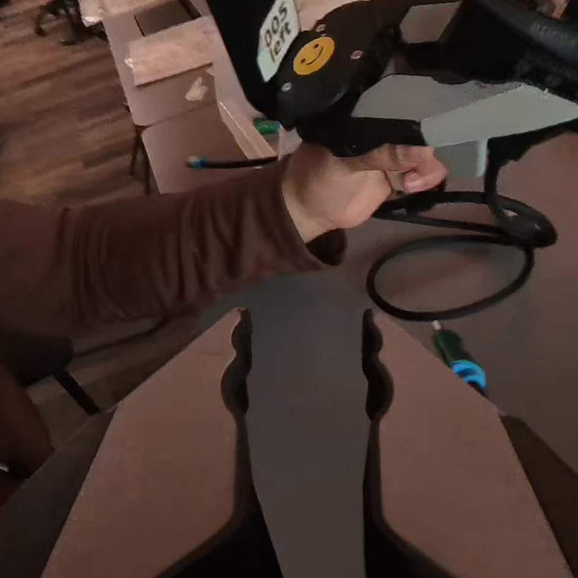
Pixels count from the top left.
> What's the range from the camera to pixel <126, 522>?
69 mm
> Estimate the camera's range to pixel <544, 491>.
73 mm
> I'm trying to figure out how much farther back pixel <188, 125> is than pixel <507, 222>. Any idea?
327 mm
